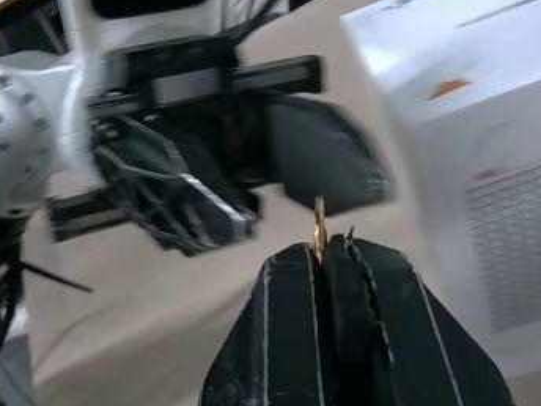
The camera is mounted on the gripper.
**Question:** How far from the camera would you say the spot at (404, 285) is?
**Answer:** The depth is 7.7 centimeters.

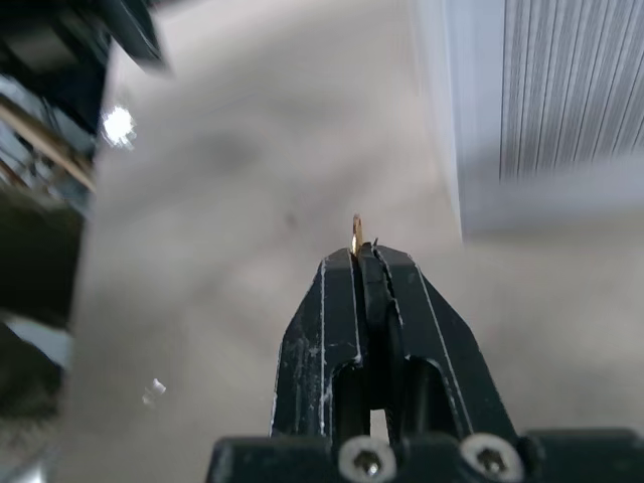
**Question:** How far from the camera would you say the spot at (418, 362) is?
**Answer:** The depth is 6.2 centimeters.

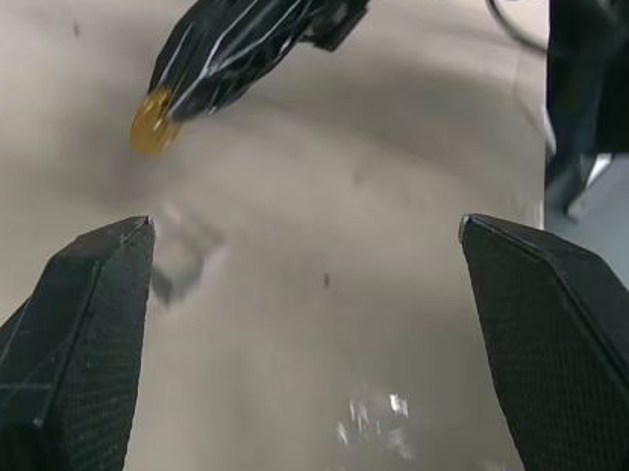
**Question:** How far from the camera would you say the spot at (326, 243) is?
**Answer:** The depth is 26.0 centimeters.

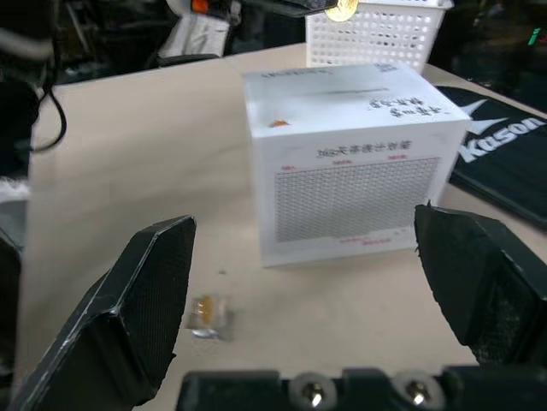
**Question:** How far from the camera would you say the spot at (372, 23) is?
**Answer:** The depth is 57.1 centimeters.

